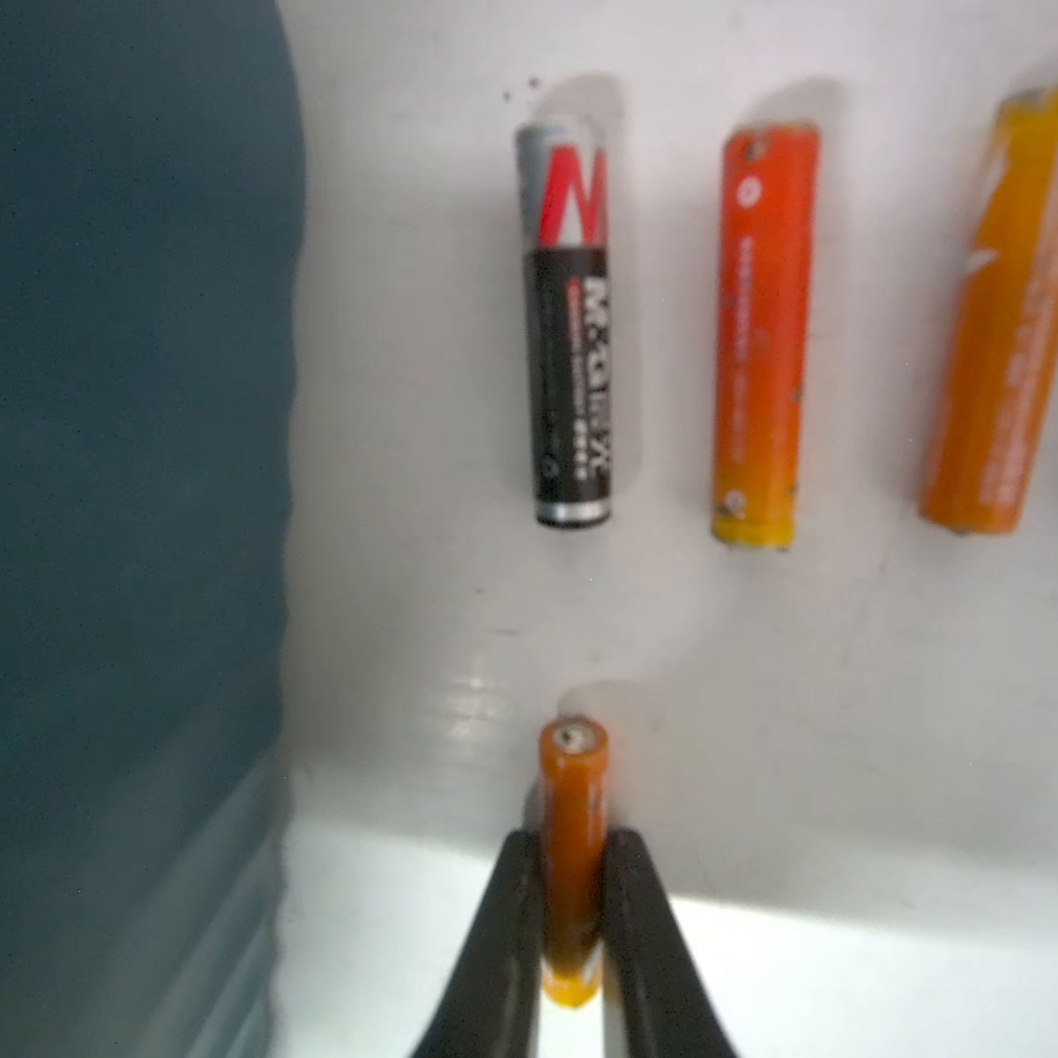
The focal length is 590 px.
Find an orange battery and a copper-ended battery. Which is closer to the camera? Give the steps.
Orange battery: pixel (1053, 130), depth ≈ 5.7 cm
Copper-ended battery: pixel (570, 740), depth ≈ 8.3 cm
Compare the depths: 5.7 < 8.3
Closer: orange battery
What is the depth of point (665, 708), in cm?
8.7
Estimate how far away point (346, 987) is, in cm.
11.0
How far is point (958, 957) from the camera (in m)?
0.093
